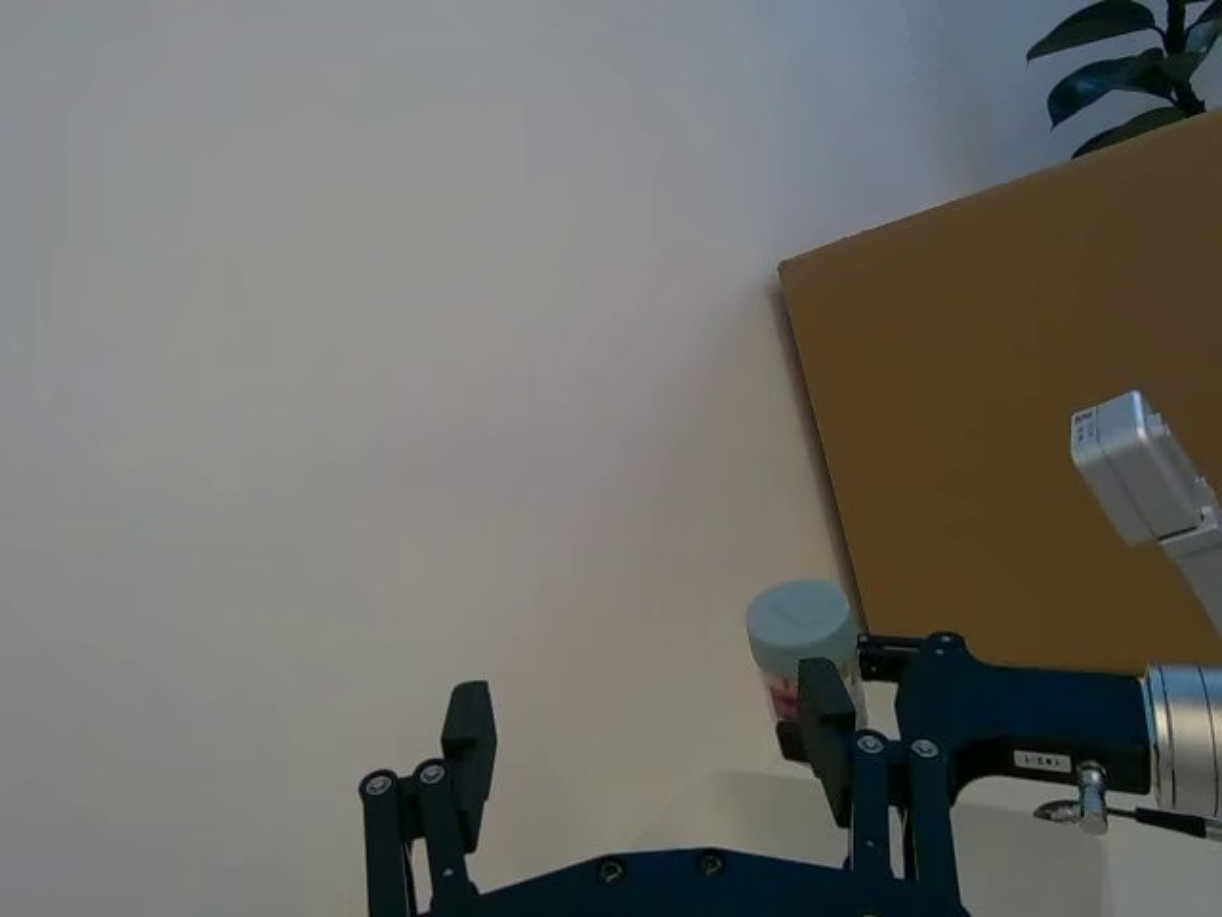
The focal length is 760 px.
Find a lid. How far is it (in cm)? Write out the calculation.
Pixel: (804, 619)
Edge pixels: (750, 641), (853, 611)
Span in the image = sqrt((853 - 750)^2 + (641 - 611)^2) = 107 px
Real span: about 5.0 cm
Depth = focal length * real span / span in the image = 760 * 5.0 / 107 = 35.5 cm
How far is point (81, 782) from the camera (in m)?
0.38
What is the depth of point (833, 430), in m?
0.85
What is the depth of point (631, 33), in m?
0.71
